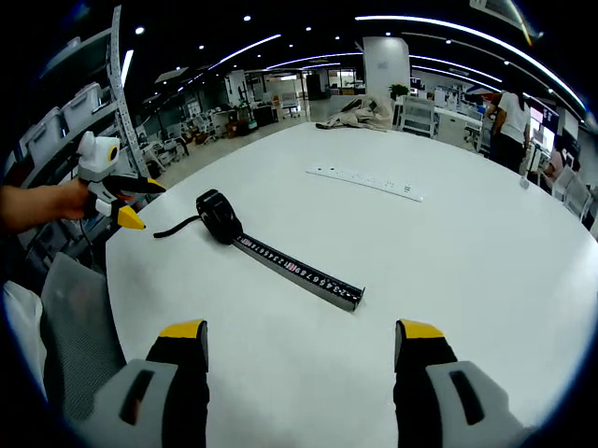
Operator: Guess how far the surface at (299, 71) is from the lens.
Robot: 190.7 in.
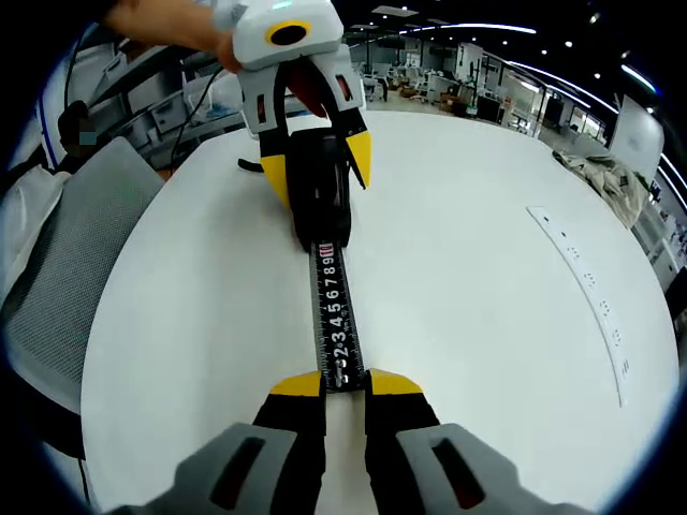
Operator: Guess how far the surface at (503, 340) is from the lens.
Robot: 5.2 in.
